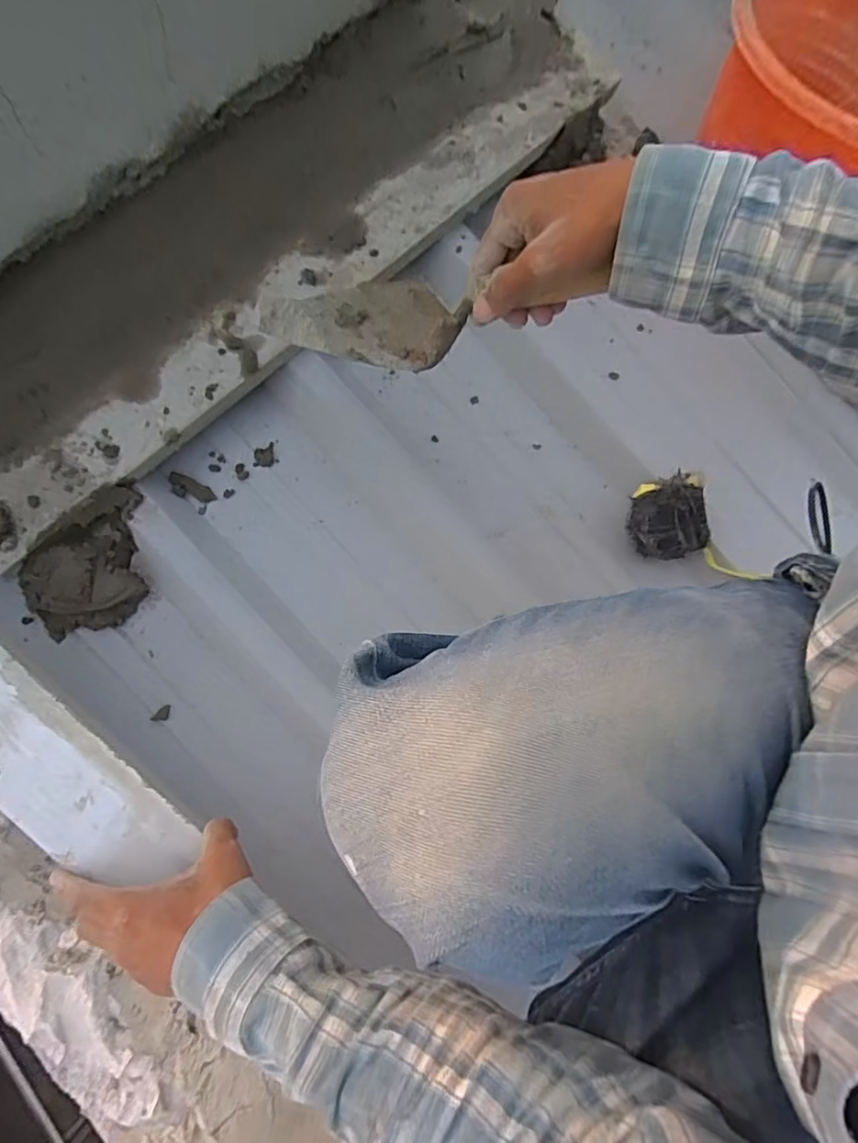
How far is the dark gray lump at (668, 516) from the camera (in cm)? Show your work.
Opposite edges: (678, 472), (678, 560)
Real size: about 9.1 cm
Size in pixels = 560 - 472 = 88 px
Focal length: about 570 px
Depth = focal length * real size / size in pixels = 570 * 9.1 / 88 = 58.9 cm
